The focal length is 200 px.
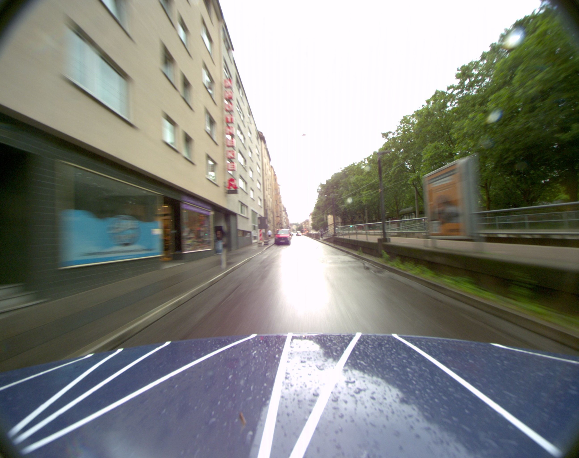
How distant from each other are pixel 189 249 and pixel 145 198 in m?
4.12

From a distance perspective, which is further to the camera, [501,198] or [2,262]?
[501,198]

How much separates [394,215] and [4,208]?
53214 millimetres

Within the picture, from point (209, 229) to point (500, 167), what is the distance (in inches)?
856

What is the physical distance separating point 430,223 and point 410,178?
23.8 metres

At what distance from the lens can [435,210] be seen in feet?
18.3

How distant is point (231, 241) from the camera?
16.3 metres

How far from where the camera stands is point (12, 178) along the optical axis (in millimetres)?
3930

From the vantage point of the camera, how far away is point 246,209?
23205 millimetres

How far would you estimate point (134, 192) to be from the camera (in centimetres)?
651

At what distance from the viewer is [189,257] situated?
31.7 ft

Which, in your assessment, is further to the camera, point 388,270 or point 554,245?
point 554,245

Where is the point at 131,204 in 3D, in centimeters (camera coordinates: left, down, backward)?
(593, -101, -757)

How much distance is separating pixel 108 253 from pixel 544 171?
2572 cm

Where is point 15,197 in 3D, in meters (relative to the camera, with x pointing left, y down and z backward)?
(5.30, -0.65, -3.92)

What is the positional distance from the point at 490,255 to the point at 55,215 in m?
11.0

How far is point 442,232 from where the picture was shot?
17.4 ft

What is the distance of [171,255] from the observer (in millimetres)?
10952

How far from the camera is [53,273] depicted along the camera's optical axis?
4.20 m

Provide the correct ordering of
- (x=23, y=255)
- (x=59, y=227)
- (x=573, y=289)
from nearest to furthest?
(x=573, y=289) < (x=23, y=255) < (x=59, y=227)

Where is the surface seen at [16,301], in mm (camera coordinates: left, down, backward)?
(5232, 1339, -3875)

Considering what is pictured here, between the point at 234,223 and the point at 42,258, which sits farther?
the point at 234,223

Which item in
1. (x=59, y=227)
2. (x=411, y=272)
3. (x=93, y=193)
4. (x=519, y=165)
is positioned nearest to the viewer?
(x=59, y=227)
